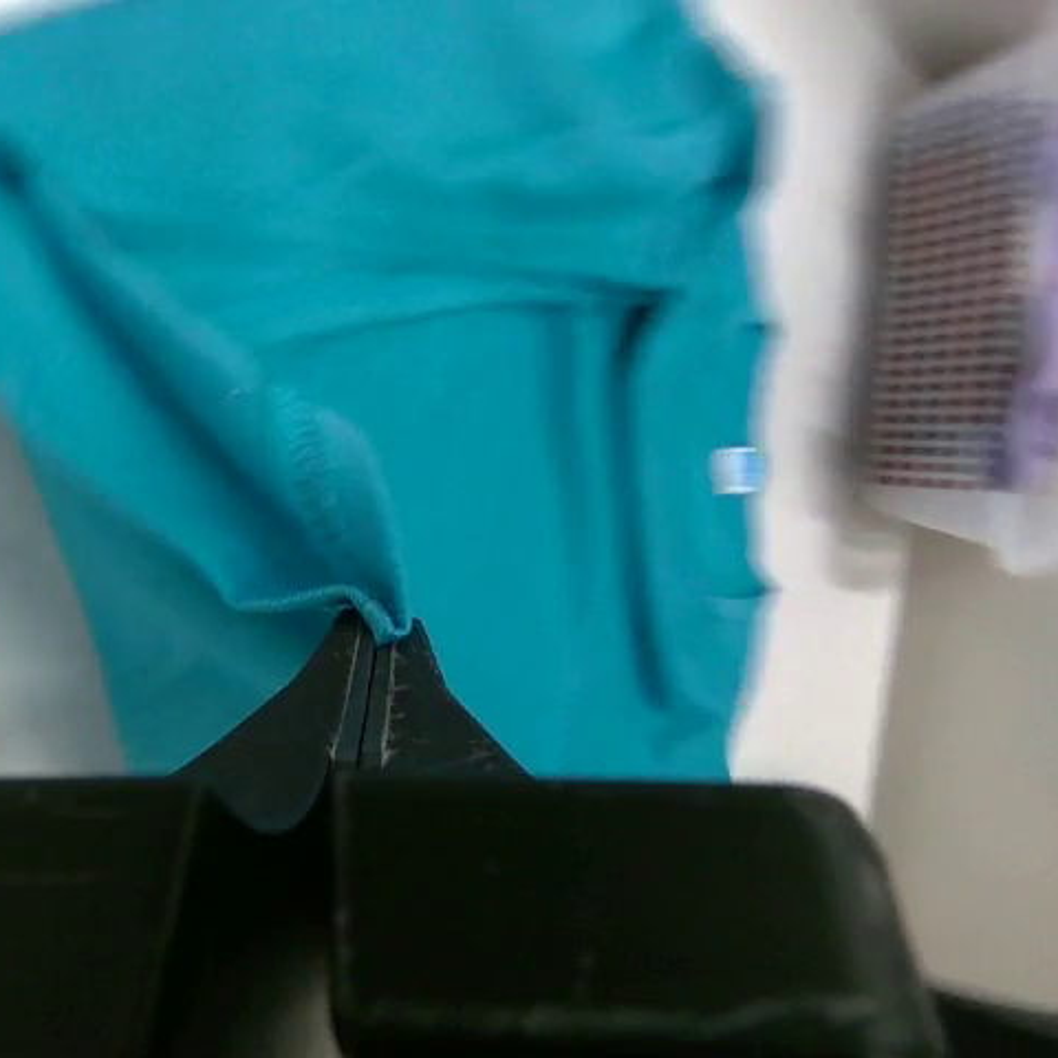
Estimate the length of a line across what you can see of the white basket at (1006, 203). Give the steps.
Physical span: about 30.4 cm
Edge pixels: (978, 541), (1020, 47)
Span in the image = sqrt((1020 - 978)^2 + (541 - 47)^2) = 496 px
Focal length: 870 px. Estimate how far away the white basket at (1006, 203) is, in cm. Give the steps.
Distance from the camera = focal length * physical span / span in the image = 870 * 30.4 / 496 = 53.3 cm
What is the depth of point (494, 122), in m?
0.30
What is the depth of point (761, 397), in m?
0.50
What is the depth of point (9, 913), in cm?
3.1
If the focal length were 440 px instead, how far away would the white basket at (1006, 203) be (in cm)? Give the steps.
Distance from the camera = focal length * physical span / span in the image = 440 * 30.4 / 496 = 27.0 cm
